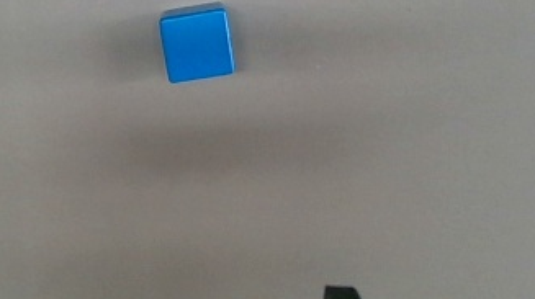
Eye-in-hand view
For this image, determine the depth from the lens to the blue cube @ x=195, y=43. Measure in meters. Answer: 0.46m
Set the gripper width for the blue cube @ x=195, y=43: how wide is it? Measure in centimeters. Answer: 5cm
